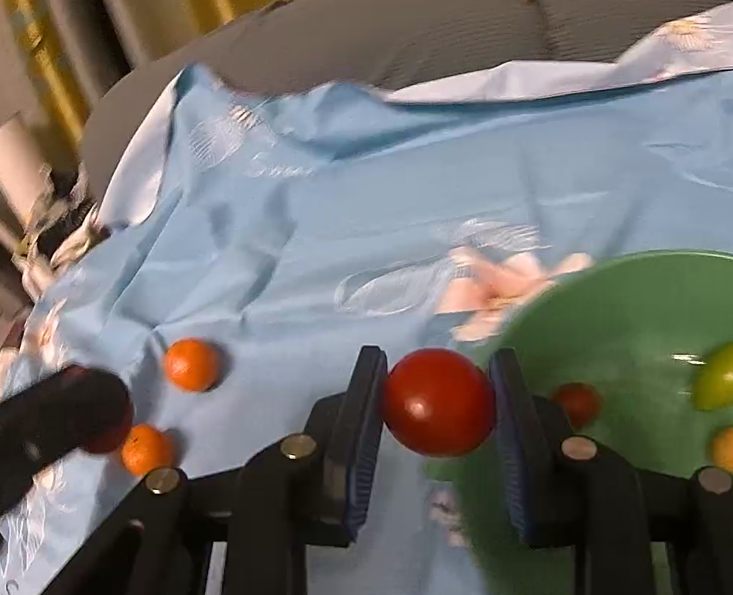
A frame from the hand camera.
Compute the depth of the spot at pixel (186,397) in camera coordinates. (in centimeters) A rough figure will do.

About 36 cm from the camera.

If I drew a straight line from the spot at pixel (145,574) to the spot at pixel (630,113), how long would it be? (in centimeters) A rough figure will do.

Somewhere around 54 cm.

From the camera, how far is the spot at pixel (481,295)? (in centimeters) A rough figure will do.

That's 29 cm.

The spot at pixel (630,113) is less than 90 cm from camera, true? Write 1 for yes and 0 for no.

1

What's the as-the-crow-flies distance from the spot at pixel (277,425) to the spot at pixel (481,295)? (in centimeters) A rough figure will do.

Somewhere around 17 cm.

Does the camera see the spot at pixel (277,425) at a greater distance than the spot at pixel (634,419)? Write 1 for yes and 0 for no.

1

